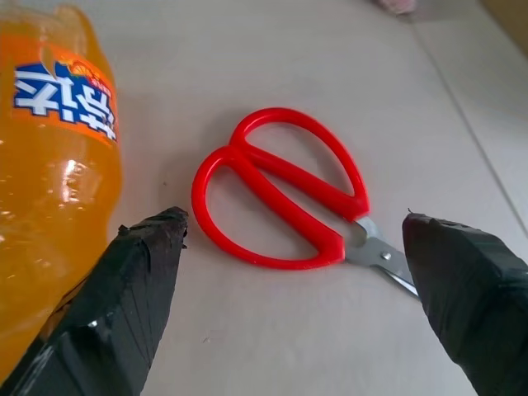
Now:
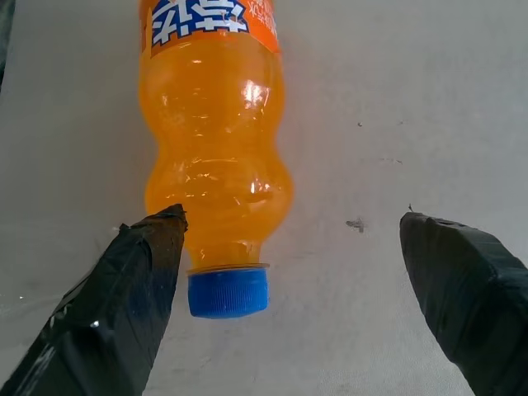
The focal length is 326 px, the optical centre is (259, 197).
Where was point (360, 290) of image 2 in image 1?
[171, 374]
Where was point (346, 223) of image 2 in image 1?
hidden
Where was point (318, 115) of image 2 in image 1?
[134, 181]
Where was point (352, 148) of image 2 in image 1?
hidden
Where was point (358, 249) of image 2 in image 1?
[170, 327]
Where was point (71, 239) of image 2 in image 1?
out of view
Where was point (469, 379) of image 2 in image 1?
on the gripper
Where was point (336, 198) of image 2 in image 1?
hidden
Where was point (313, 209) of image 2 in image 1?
hidden
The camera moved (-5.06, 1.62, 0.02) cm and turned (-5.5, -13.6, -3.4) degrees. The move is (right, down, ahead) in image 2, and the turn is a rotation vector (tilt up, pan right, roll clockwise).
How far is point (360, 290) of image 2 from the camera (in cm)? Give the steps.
Match in image 1: (171, 374)
Lens distortion: small
With the camera's turn undone = (171, 374) rotated by (5.5, 13.6, 3.4) degrees = (244, 327)
Parallax in x = 244 - 360 = -116 px
Pixels from centre = 244 - 259 = -15 px
Depth = (focal length * move right - pixels from centre * move ahead) / parallax = (326 * (-5.06) - (-15) * 0.02) / (-116) = (-1649.56 - (-0.3)) / (-116) = -1649.26 / (-116) = 14.2 cm
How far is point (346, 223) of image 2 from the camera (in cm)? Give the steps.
Match in image 1: hidden, so can't triangulate
Depth: about 14.7 cm
